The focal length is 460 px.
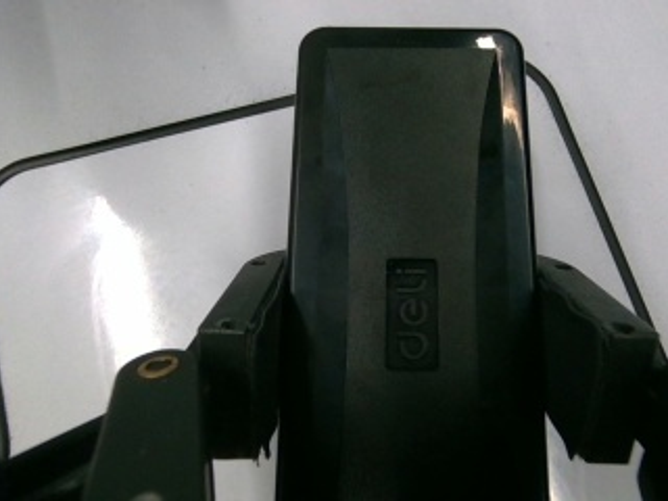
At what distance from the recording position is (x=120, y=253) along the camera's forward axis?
0.120 meters

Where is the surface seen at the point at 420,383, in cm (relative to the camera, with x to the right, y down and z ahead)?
(1.4, 2.2, 7.4)

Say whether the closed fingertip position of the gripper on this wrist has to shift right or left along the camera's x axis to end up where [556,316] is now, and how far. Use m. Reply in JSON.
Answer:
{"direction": "right", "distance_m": 0.021}

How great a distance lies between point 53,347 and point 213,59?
0.089 meters

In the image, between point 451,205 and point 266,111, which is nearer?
point 451,205

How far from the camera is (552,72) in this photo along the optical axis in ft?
0.460

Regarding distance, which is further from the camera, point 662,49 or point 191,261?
point 662,49

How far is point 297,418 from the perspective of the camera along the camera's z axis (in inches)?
2.95

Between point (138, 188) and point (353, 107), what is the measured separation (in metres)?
0.070

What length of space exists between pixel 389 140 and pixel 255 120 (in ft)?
0.196

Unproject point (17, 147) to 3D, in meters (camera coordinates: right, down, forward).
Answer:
(-0.086, -0.028, 0.127)

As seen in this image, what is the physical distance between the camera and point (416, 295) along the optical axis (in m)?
0.077

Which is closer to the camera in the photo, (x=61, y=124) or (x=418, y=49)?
(x=418, y=49)

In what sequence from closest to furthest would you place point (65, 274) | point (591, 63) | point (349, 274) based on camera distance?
point (349, 274)
point (65, 274)
point (591, 63)

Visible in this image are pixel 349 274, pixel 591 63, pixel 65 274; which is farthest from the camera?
pixel 591 63

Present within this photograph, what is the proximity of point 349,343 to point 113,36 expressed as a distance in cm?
11.9

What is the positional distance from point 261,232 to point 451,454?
7.4cm

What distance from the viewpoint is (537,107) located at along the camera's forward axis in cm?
13.5

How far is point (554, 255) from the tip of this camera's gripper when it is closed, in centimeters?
4.9

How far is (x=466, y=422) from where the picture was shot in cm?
7.3

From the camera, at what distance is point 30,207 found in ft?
0.399

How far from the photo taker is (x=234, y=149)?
0.127 meters

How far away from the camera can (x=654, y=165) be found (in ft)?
0.445

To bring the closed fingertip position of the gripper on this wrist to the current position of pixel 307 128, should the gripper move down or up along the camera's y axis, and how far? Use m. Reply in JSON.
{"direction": "up", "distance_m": 0.029}

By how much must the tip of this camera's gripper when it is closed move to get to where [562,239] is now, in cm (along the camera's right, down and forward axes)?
(5.0, -1.0, 1.4)

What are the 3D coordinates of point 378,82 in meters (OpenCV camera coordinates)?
(0.008, -0.031, 0.083)

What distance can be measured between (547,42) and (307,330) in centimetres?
12.8
